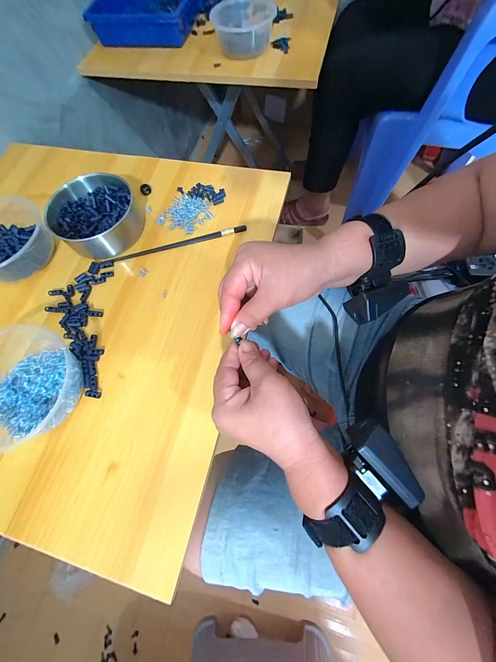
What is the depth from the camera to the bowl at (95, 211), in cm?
40.5
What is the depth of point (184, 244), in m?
0.40
